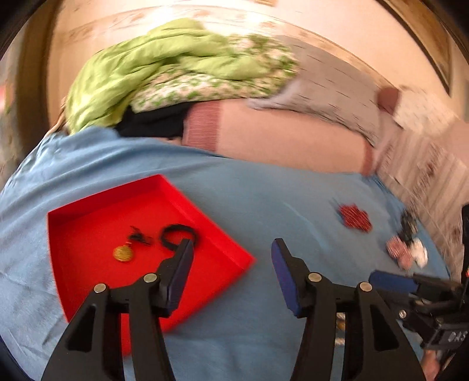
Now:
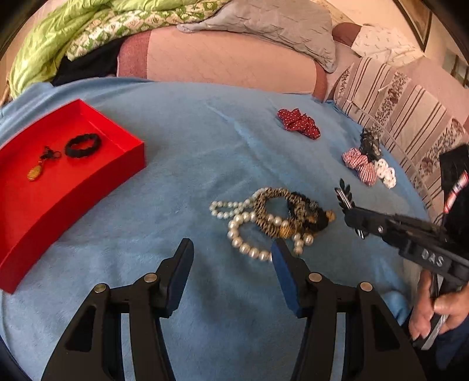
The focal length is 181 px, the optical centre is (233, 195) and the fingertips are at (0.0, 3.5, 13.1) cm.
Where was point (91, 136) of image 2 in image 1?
[186, 229]
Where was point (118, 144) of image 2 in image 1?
[218, 245]
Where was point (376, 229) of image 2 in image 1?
[398, 314]
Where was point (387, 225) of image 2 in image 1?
[410, 308]
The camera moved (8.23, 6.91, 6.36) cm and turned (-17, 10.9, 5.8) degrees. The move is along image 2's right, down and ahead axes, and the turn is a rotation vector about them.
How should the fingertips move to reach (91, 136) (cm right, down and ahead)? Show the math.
Match in image 1: (186, 229)
Lens distortion: too large to triangulate
Depth by eye ≈ 18.9 cm
Right of the camera ≈ -20.3 cm
Down from the camera ≈ -8.6 cm
Offset = (right, down, depth) - fingertips = (-20.3, -8.6, 18.9) - (0.0, 3.5, 13.1) = (-20.3, -12.1, 5.8) cm
Between the fingers? no
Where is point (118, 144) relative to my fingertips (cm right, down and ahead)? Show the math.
Match in image 1: (218, 245)
Lens distortion: too large to triangulate
Depth by eye ≈ 19.8 cm
Right of the camera ≈ -15.3 cm
Down from the camera ≈ -6.9 cm
Offset = (right, down, depth) - fingertips = (-15.3, -6.9, 19.8) - (0.0, 3.5, 13.1) = (-15.3, -10.4, 6.7) cm
Between the fingers? no
